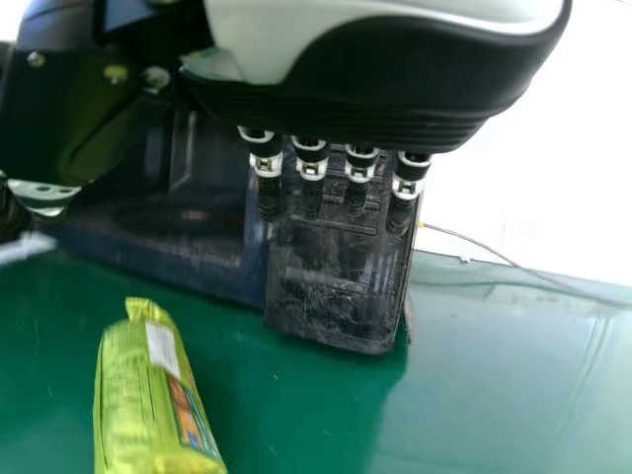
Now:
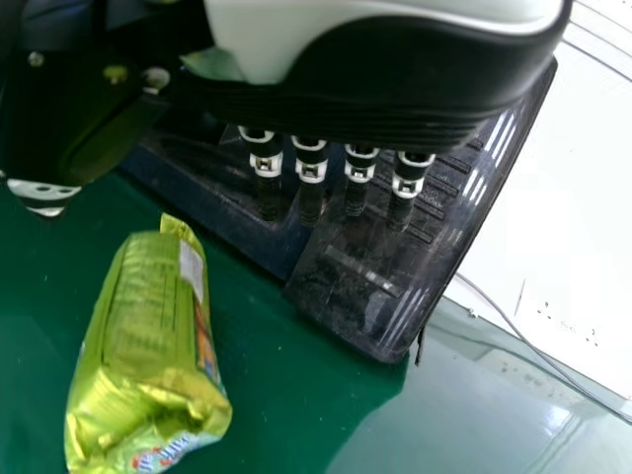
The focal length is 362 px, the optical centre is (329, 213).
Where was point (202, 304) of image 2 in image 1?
[180, 375]
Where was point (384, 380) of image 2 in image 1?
[386, 368]
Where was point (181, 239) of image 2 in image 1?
[146, 322]
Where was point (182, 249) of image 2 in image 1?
[148, 333]
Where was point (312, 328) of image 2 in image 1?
[303, 343]
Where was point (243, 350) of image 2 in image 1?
[242, 391]
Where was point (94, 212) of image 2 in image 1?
[74, 312]
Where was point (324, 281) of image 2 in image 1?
[295, 301]
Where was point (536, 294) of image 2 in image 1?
[522, 219]
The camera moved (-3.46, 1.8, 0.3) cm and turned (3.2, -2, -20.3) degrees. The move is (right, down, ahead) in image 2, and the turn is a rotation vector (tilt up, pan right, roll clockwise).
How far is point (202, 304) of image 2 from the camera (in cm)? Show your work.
In image 1: (180, 375)
Lens distortion: too large to triangulate
Estimated depth: about 14.3 cm
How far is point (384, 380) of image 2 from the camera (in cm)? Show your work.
In image 1: (386, 368)
Lens distortion: too large to triangulate
Estimated depth: about 23.8 cm
